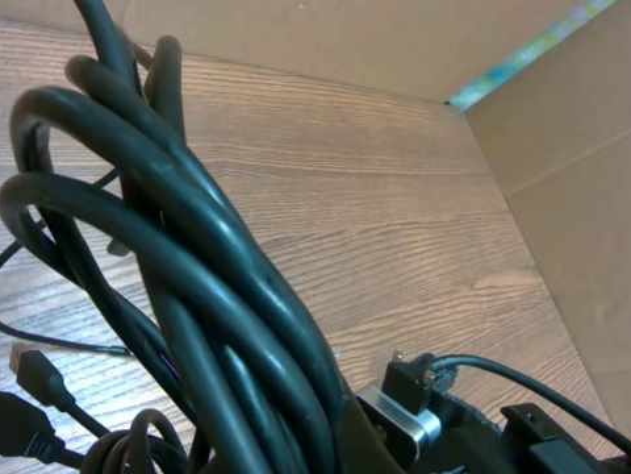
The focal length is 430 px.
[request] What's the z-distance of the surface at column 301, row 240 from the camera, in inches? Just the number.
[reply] 20.4
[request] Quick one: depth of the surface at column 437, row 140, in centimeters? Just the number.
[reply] 82.5
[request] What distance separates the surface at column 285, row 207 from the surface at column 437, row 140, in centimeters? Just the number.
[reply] 43.1
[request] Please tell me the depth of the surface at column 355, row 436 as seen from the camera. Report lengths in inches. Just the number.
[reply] 2.5
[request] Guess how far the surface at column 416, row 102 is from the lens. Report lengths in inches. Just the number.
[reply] 32.9
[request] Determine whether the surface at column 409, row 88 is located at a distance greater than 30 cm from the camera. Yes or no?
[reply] Yes.
